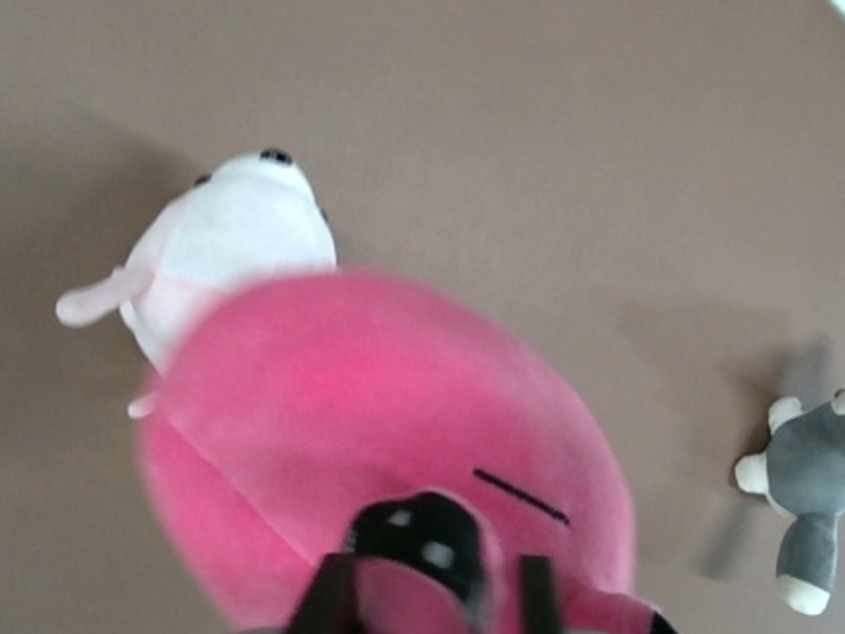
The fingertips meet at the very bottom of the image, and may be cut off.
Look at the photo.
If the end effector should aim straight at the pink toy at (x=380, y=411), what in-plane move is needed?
Left 1.4cm, up 4.4cm.
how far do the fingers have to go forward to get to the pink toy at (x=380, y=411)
1.8cm.
